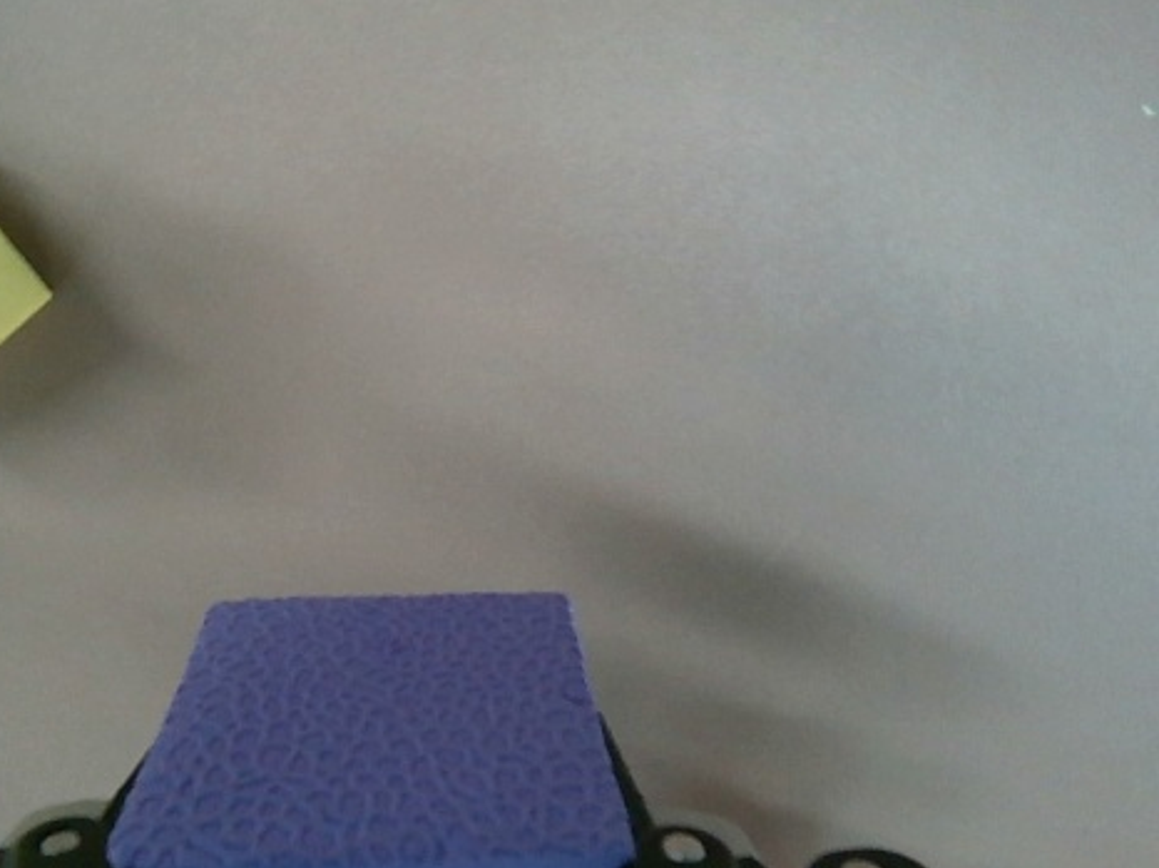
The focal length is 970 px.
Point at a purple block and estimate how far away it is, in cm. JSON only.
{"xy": [374, 817], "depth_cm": 10.8}
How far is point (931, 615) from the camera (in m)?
0.333
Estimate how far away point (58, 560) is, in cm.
29.9
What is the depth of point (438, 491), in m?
0.300
